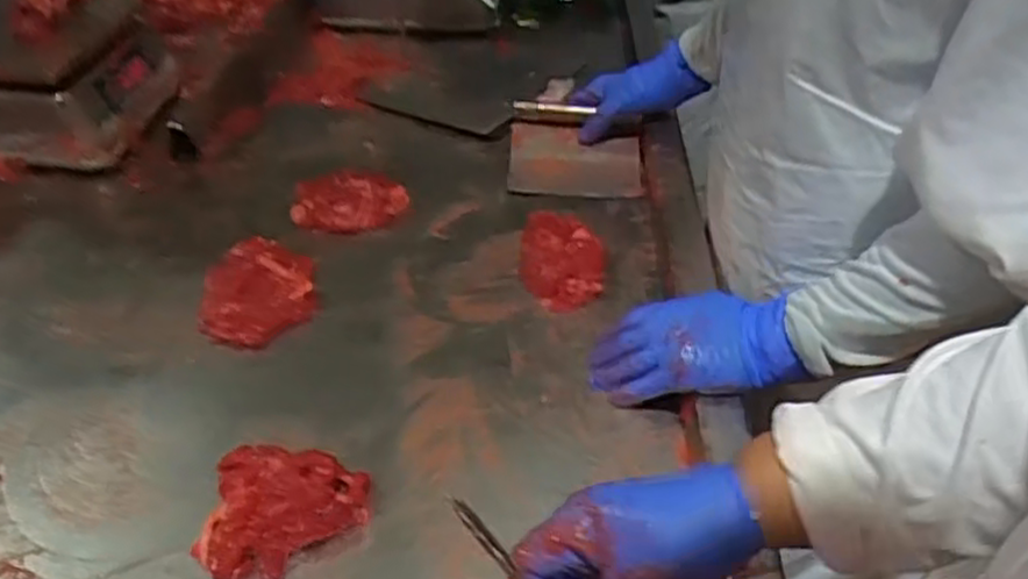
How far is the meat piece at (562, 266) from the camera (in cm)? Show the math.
Edges: (561, 212), (561, 310)
Actual size ≈ 9.0 cm
Size in pixels = 310 - 212 = 98 px
Focal length ≈ 860 px
Depth = focal length * actual size / size in pixels = 860 * 9.0 / 98 = 79.0 cm
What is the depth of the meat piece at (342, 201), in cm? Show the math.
Edges: (292, 205), (409, 205)
Actual size ≈ 11.8 cm
Size in pixels = 409 - 292 = 117 px
Depth = focal length * actual size / size in pixels = 860 * 11.8 / 117 = 86.7 cm
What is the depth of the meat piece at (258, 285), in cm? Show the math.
Edges: (200, 303), (317, 303)
Actual size ≈ 10.7 cm
Size in pixels = 317 - 200 = 117 px
Depth = focal length * actual size / size in pixels = 860 * 10.7 / 117 = 78.6 cm
